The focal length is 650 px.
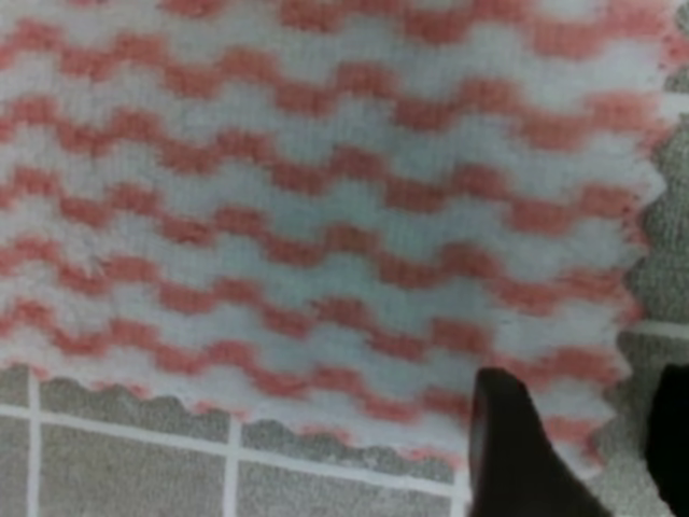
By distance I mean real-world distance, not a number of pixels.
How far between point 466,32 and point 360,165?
0.029 m

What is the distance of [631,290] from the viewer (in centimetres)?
11.7

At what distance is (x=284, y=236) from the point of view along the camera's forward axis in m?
0.128

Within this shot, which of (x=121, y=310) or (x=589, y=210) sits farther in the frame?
(x=121, y=310)

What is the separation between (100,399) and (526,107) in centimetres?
10.6

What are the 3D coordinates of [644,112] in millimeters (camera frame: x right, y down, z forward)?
(52, -28, 111)

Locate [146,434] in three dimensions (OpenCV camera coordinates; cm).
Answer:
(-4.1, 3.4, 14.4)

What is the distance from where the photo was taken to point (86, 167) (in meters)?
0.134

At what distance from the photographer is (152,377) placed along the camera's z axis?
0.140m

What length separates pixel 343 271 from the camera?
4.99 inches

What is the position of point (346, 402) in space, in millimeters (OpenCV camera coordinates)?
(3, 25, 132)

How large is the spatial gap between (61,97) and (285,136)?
4.7 cm

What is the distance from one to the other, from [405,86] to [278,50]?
2.5 centimetres

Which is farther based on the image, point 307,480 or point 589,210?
point 307,480

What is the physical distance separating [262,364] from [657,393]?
7.5 cm

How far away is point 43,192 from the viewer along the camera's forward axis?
0.449ft

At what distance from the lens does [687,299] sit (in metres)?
0.116

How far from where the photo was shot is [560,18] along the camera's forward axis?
4.37 inches

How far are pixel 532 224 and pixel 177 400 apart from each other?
8.1 cm

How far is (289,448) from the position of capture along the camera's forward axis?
13.7 cm
